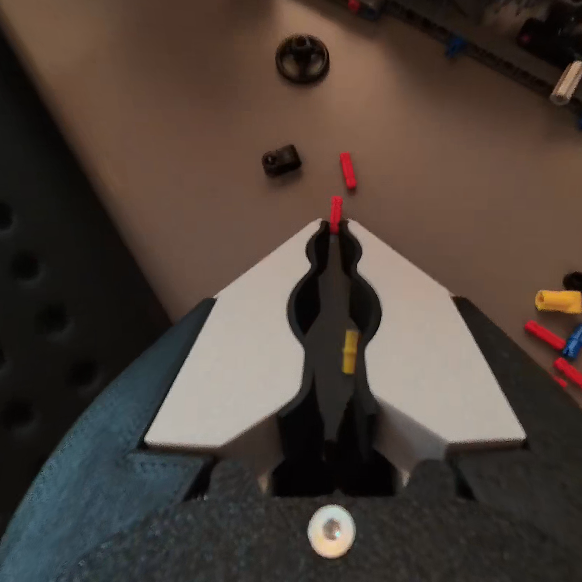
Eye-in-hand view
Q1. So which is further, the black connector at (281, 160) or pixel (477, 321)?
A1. black connector at (281, 160)

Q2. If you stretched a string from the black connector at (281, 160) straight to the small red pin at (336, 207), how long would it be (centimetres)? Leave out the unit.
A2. 3.0

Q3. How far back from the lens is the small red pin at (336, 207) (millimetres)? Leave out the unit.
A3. 153

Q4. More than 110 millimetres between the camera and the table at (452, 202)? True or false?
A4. true

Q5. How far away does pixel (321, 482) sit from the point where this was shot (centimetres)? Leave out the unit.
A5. 14.8

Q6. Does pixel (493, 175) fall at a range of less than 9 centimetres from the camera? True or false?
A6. false

